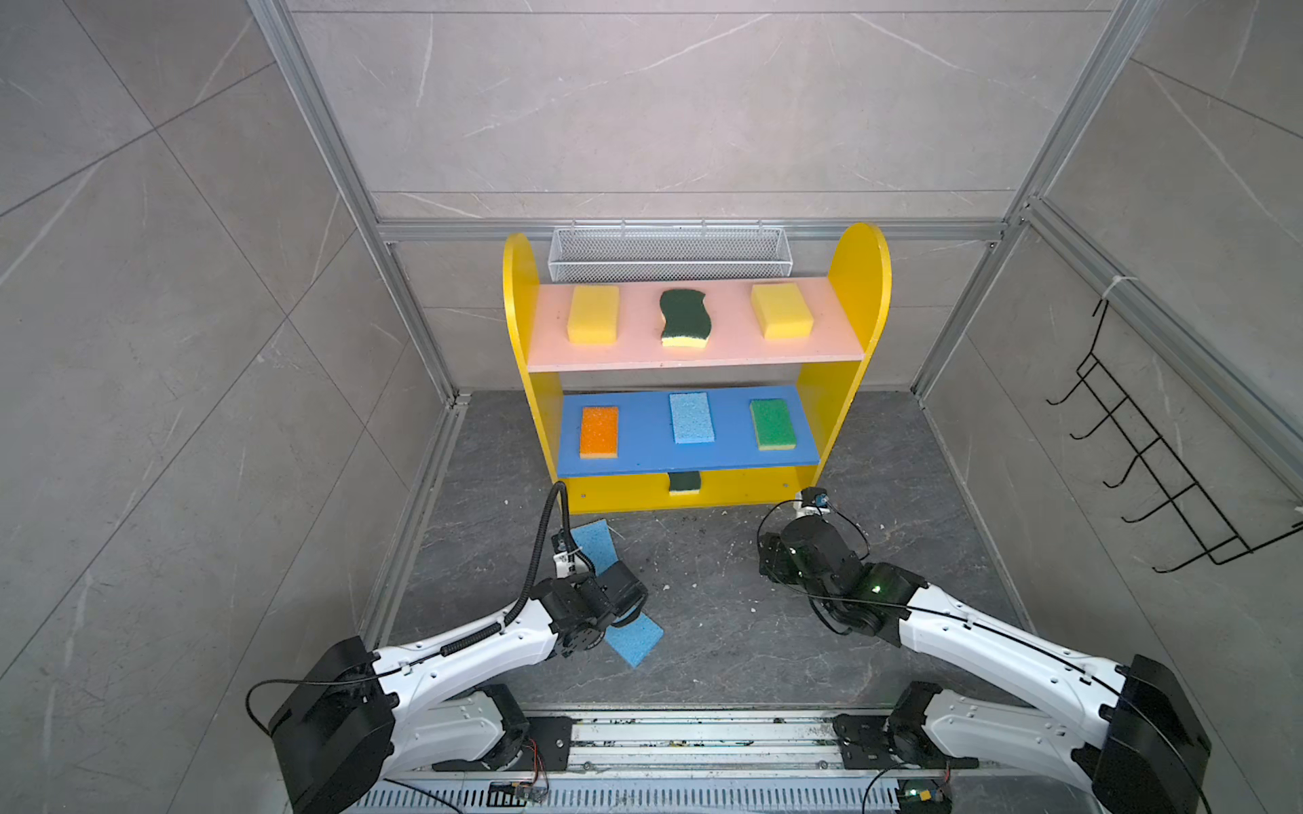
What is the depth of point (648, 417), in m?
0.976
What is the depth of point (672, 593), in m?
0.904
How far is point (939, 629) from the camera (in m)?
0.517
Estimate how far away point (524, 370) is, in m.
0.702
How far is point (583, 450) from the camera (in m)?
0.910
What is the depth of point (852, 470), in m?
1.085
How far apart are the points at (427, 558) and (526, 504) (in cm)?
20.9
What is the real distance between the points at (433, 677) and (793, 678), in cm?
58.4
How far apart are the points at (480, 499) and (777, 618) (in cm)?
63.6
